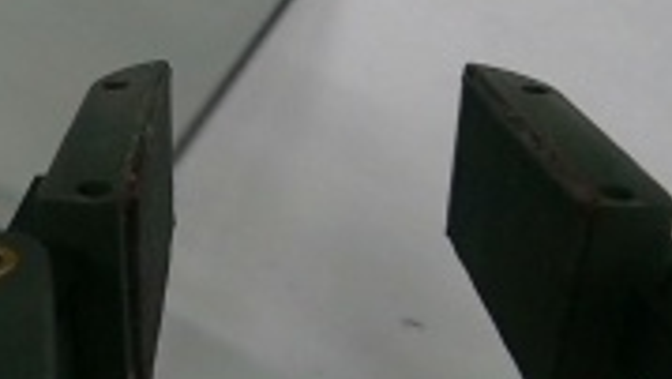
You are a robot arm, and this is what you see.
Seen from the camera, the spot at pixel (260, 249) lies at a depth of 15.9 centimetres.
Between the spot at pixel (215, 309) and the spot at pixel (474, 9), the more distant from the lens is the spot at pixel (474, 9).
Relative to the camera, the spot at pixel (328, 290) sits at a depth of 15.7 centimetres.
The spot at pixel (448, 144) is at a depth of 17.2 centimetres.
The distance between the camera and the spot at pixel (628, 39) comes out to 18.8 centimetres.
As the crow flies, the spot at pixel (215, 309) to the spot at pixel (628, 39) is 11.0 centimetres.
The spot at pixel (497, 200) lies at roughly 8.5 centimetres from the camera.
